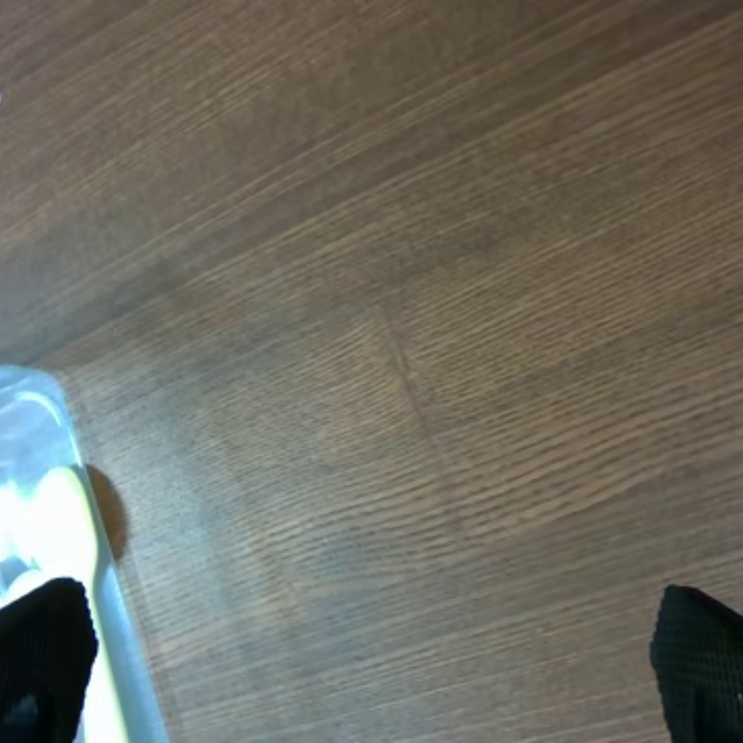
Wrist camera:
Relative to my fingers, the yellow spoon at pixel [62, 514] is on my left.
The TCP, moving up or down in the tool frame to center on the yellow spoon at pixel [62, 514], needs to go 4 inches down.
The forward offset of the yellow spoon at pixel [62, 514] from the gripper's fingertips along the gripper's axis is 7 inches.
